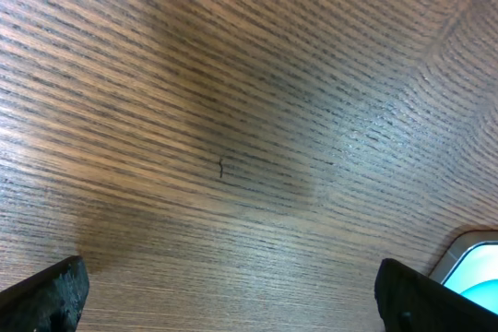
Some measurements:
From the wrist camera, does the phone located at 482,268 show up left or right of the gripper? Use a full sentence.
For alignment with the phone located at 482,268, the direction of travel is right.
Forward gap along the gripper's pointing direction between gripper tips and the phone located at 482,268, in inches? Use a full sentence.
The forward distance from the fingertips along the gripper's pointing direction to the phone located at 482,268 is 1.5in.
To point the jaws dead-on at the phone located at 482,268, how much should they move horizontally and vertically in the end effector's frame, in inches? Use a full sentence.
In the tool frame, pointing the fingers straight at the phone located at 482,268 calls for a shift of 4.7in to the right and 1.4in down.
